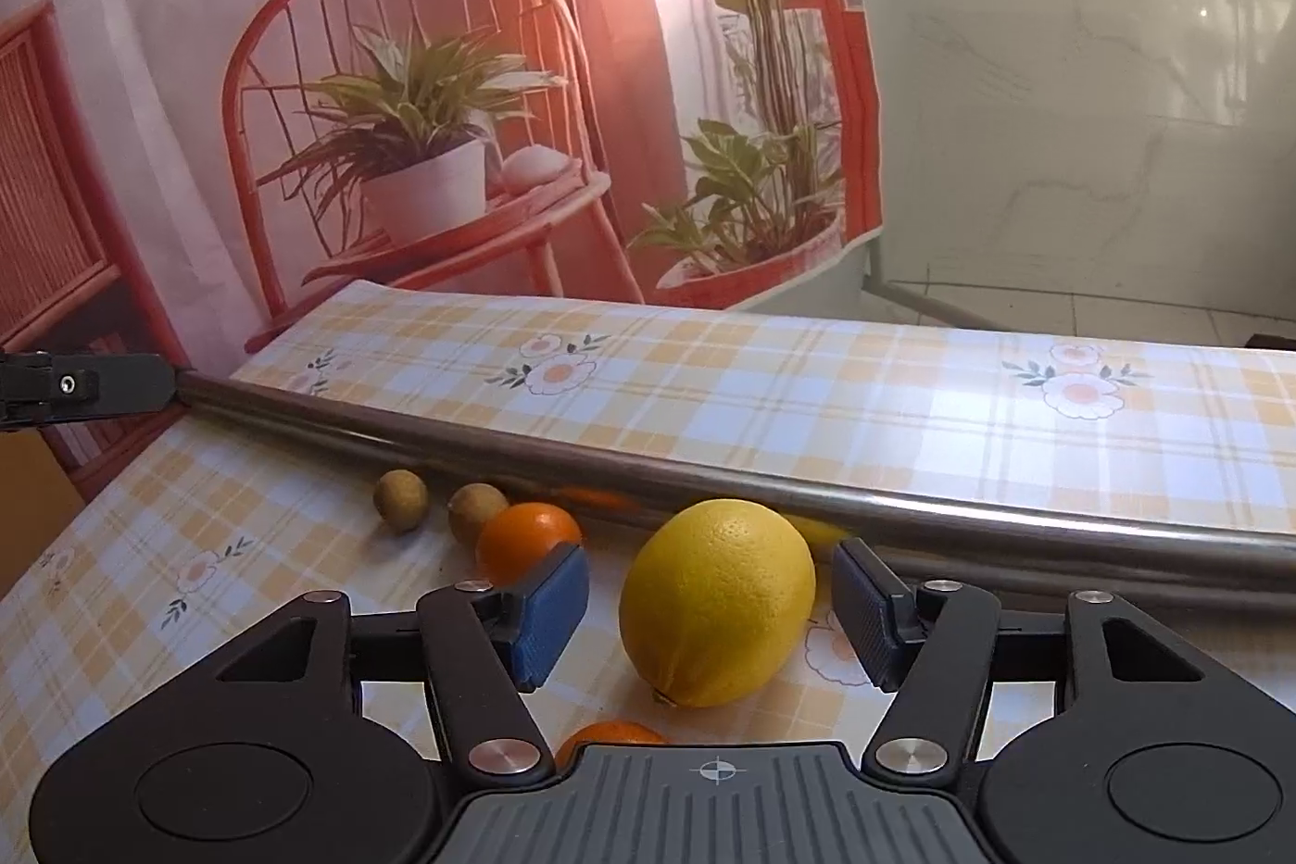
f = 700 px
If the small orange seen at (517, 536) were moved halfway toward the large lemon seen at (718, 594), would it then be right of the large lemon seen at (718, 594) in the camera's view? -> no
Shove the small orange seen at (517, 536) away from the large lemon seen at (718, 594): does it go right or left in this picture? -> left
